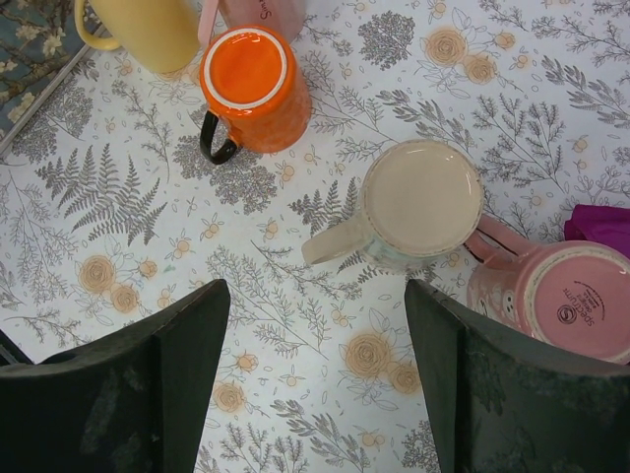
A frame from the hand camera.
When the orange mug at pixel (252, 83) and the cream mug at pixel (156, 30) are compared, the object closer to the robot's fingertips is the orange mug.
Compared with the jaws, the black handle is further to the left in the image.
